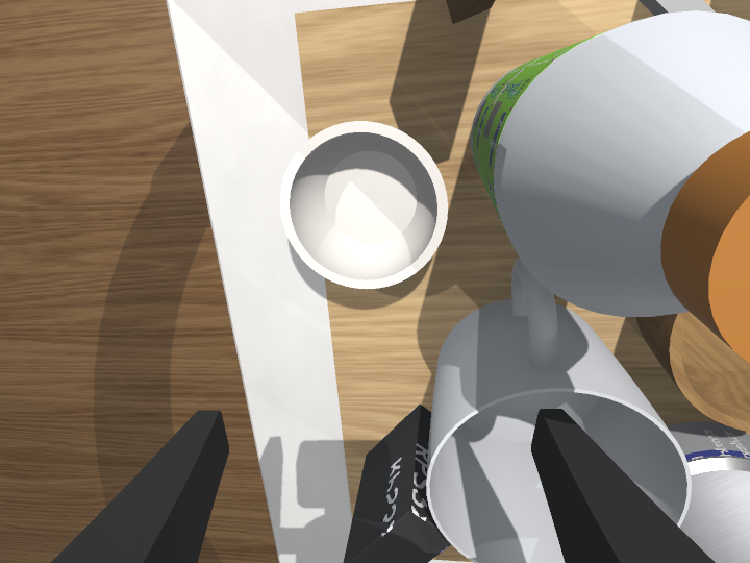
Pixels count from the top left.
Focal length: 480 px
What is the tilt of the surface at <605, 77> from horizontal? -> 62°
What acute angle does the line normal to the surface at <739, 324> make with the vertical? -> 0°
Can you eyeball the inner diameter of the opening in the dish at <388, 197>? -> 65mm
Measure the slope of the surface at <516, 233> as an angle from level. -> 63°
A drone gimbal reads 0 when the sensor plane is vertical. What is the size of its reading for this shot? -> 67°
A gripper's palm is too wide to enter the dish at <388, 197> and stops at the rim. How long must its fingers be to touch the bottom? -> 25mm
